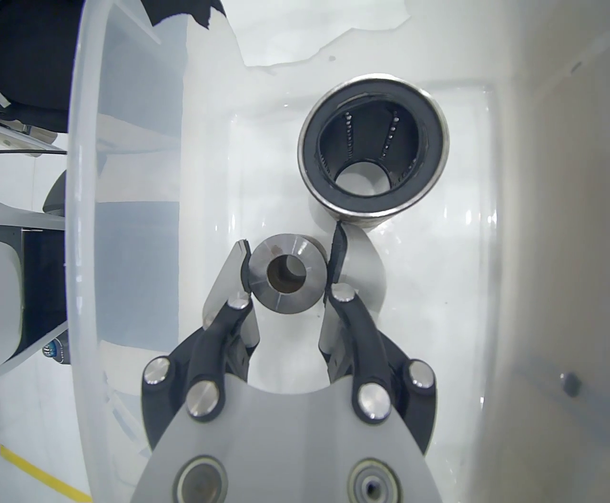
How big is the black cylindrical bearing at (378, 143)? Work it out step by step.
Real size ≈ 5.0 cm
Endpoints: (305, 184), (440, 109)
Size in pixels = √((440 − 305)² + (184 − 109)²) = 154 px
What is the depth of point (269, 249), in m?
0.107
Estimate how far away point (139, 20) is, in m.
0.089
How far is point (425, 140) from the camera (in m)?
0.072
